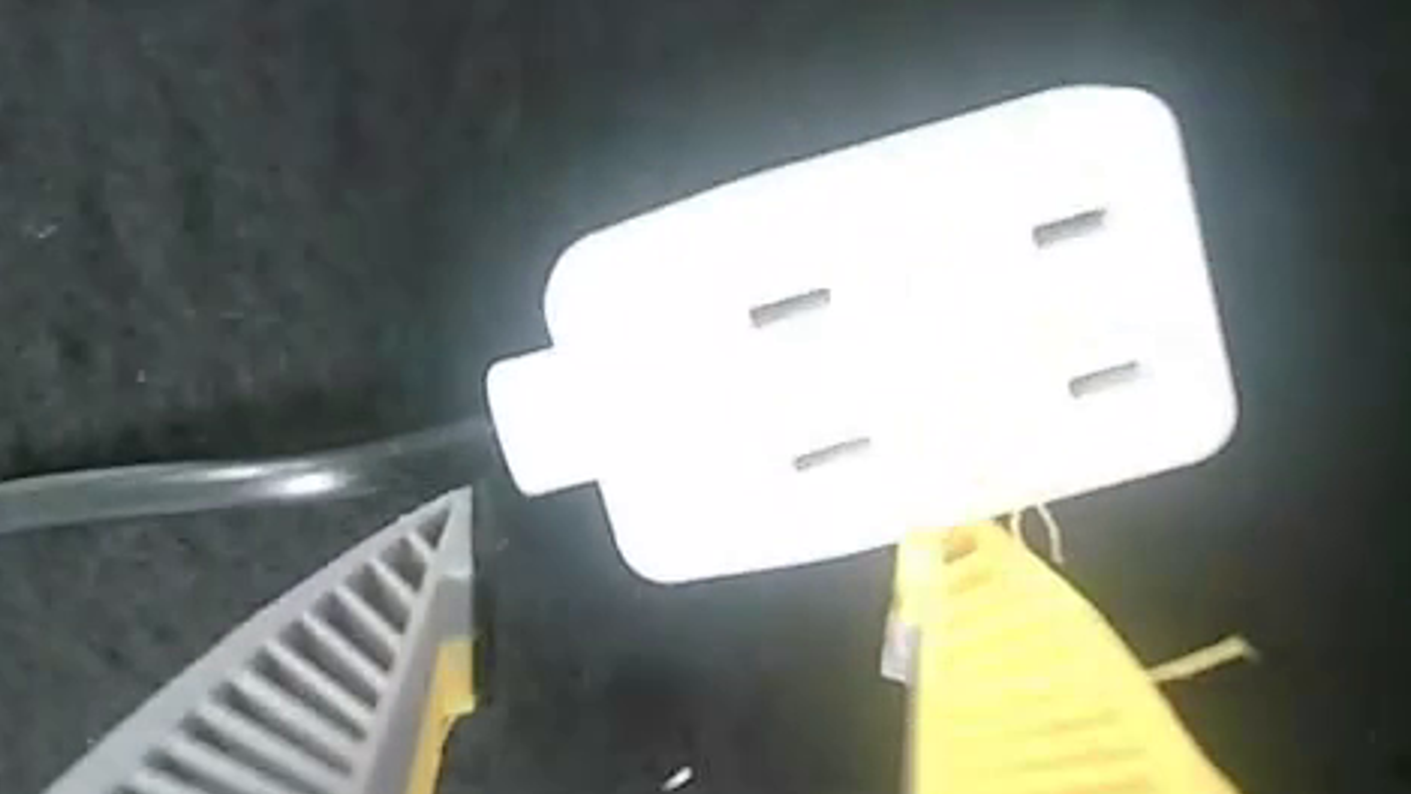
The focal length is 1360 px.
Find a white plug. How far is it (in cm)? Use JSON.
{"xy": [937, 326], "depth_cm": 10.3}
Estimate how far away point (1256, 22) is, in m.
0.121
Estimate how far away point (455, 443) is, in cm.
13.1
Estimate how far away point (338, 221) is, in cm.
12.7
